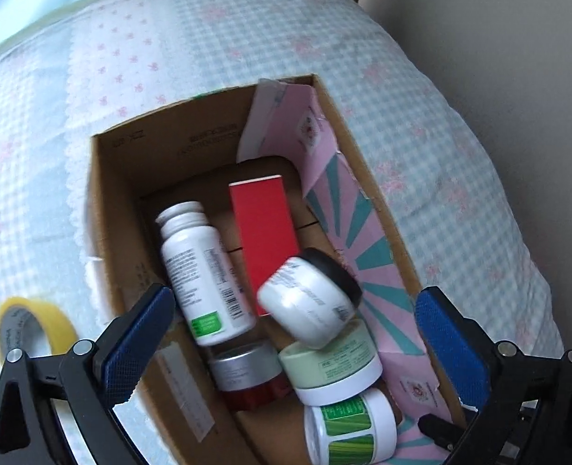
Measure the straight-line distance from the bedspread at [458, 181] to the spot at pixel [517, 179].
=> 0.265 metres.
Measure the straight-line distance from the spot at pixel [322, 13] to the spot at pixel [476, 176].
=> 0.342 metres.
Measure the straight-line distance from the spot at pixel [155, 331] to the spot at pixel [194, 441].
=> 0.092 metres.
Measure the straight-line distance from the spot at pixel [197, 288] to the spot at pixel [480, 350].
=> 0.169 metres.
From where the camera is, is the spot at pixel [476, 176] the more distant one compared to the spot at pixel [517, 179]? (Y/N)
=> N.
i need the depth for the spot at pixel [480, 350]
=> 0.065 metres.
